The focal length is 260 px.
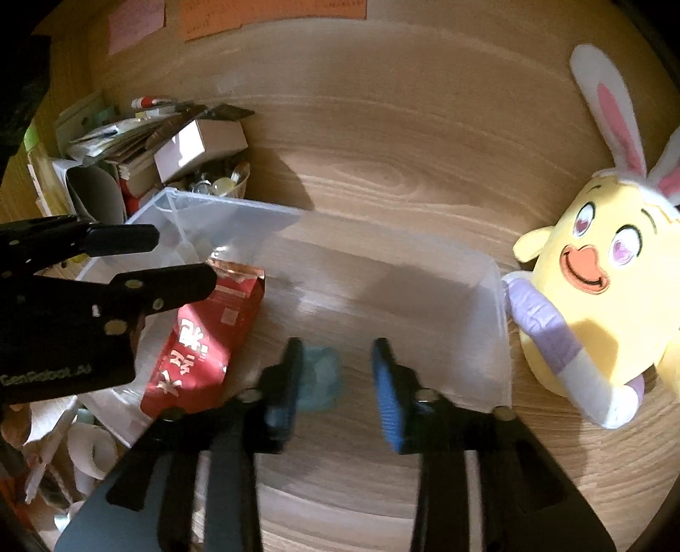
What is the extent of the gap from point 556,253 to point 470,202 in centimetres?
10.0

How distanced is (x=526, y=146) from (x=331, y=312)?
0.724 feet

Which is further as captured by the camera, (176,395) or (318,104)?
(318,104)

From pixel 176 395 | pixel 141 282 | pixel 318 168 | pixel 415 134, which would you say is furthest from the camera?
pixel 318 168

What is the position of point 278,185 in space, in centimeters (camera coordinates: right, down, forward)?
(-6.3, -10.8, 27.4)

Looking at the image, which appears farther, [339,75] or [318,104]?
[318,104]

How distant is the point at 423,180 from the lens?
220mm

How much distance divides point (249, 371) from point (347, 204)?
0.188 meters

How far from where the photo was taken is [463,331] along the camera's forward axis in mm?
163

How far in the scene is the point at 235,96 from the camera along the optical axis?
208mm

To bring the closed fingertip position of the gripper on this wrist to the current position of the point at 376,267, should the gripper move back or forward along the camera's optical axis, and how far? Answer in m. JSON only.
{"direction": "forward", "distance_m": 0.045}

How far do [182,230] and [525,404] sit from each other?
0.325 meters

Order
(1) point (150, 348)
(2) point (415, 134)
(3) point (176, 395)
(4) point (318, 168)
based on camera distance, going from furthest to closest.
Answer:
(4) point (318, 168)
(2) point (415, 134)
(1) point (150, 348)
(3) point (176, 395)

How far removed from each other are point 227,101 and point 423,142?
20.5 centimetres

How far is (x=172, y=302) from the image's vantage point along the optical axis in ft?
0.306

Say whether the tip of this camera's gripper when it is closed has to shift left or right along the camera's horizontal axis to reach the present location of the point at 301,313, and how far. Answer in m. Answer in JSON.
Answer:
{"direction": "left", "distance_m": 0.027}

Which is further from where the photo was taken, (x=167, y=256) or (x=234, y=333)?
(x=167, y=256)

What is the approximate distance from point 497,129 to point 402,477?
0.867 feet

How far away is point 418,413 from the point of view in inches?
2.81

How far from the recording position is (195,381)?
0.146 metres

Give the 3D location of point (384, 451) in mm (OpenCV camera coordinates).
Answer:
(31, 104, 136)

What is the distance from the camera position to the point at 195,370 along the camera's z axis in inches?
5.97

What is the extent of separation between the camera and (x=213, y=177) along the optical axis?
221mm

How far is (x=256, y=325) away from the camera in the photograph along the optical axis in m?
0.190

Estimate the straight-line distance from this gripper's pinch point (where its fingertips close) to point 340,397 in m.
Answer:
0.049

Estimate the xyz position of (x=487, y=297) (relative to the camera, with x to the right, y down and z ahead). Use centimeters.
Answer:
(9.0, 0.9, 13.7)

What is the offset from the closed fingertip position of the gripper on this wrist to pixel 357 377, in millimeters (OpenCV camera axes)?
(14, 28, 40)
